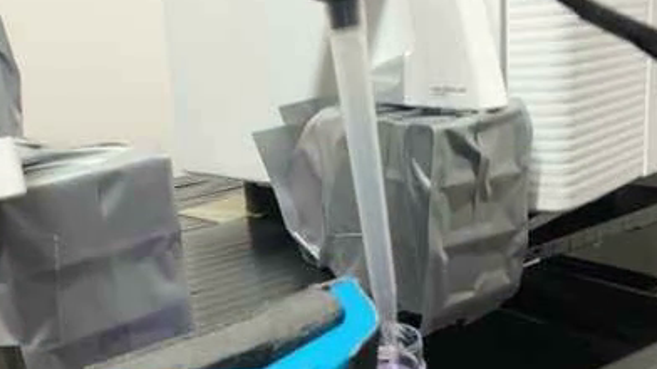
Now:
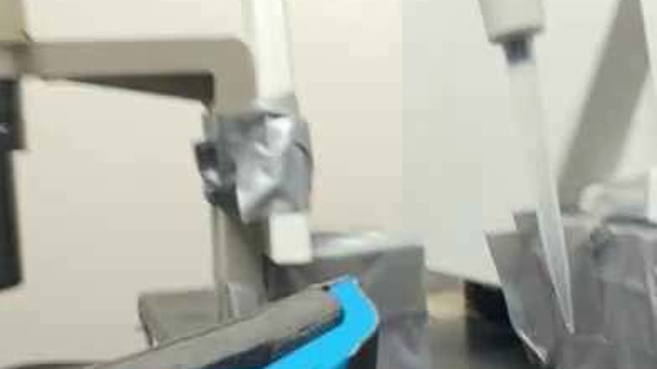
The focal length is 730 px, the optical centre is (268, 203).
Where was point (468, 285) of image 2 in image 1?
[247, 186]
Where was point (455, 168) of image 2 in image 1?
[219, 64]
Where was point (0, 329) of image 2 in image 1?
out of view
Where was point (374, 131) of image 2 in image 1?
[143, 28]
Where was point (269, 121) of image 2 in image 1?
out of view
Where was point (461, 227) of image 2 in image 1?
[231, 127]
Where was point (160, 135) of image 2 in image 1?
out of view
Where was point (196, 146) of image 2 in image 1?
out of view
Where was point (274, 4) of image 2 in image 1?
out of view
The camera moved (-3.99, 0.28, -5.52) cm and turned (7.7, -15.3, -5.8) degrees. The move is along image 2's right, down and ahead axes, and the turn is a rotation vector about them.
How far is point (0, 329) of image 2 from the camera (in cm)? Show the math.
Match in image 1: out of view, so can't triangulate
Depth ≈ 108.8 cm
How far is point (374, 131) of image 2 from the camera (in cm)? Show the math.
Match in image 1: (143, 28)
Lens distortion: small
Without the rotation = (143, 28) rotated by (-7.7, 15.3, 5.8) degrees = (353, 129)
Parallax in x = 353 - 374 = -21 px
Pixels from centre = 353 - 268 = 85 px
Depth = (focal length * move right - pixels from centre * move ahead) / parallax = (730 * (-3.99) - 85 * (-5.52)) / (-21) = (-2912.7 - (-469.2)) / (-21) = -2443.5 / (-21) = 116.4 cm
